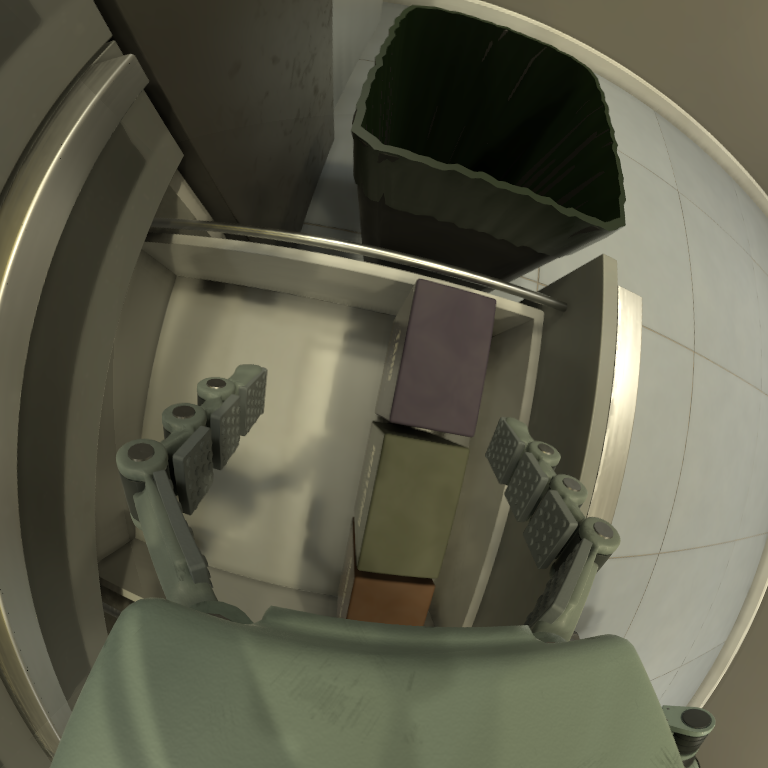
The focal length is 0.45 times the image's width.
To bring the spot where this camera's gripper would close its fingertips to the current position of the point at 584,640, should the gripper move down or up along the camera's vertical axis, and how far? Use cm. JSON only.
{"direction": "down", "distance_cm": 2.7}

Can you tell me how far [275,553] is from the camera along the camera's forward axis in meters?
0.423

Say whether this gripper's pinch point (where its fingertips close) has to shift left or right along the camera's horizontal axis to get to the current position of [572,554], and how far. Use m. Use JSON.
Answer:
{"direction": "right", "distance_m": 0.056}

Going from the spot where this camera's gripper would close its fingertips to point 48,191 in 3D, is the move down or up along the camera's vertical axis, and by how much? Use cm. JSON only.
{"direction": "up", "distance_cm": 9.6}

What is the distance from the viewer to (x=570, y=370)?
274 mm

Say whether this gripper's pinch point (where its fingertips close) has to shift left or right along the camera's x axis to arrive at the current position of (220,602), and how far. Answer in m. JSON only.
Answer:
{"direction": "left", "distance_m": 0.027}

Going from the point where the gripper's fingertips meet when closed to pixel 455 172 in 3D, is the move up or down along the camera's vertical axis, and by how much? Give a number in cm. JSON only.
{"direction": "up", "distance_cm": 17.7}

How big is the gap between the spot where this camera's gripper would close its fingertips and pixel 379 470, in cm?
13.6

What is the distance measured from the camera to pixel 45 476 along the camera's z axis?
0.134 meters

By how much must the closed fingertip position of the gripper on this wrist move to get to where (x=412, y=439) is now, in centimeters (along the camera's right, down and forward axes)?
(2.4, 3.0, 12.9)

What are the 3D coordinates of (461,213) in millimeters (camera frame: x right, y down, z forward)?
(71, -156, 283)

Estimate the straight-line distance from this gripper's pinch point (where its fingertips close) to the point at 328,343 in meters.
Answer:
0.311

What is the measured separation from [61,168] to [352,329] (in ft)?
1.250

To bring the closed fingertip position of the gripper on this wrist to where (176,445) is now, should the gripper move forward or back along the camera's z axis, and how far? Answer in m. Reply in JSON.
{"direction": "back", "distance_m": 0.064}

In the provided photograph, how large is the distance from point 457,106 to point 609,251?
22.09 inches

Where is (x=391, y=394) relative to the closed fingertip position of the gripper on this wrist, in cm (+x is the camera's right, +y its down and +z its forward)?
(0.7, -0.7, 14.7)

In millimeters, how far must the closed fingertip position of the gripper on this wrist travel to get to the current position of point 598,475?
198

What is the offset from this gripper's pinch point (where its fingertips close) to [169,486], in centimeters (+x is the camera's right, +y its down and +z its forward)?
(-5.0, 0.9, -8.1)

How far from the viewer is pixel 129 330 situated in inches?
13.51

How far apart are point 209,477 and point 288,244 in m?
0.563
